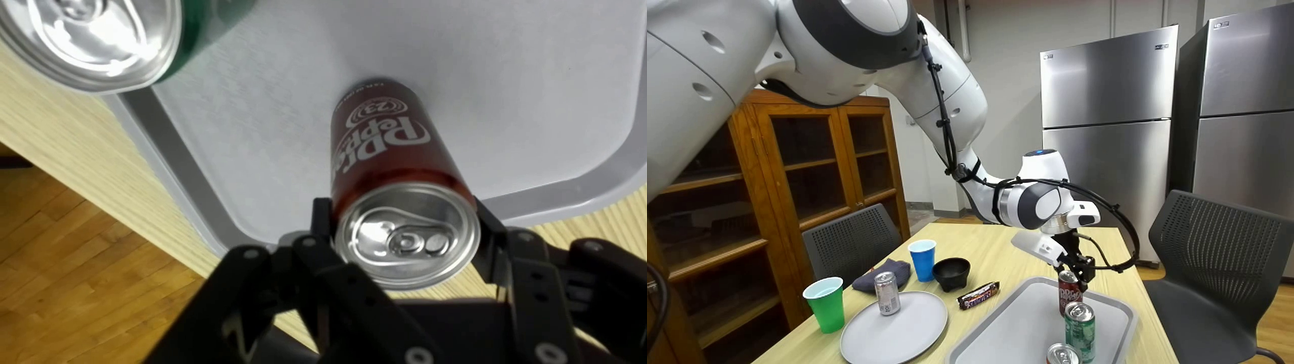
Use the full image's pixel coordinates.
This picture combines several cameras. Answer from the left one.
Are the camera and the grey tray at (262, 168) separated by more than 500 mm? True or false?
False.
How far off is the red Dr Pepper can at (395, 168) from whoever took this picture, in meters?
Around 0.135 m.
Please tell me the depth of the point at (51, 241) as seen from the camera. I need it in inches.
Around 50.5 in.
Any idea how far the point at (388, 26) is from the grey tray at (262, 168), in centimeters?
Around 11.5 cm.
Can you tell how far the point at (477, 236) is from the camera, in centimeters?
Around 13.6 cm.
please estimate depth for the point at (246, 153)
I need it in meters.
Around 0.236 m.
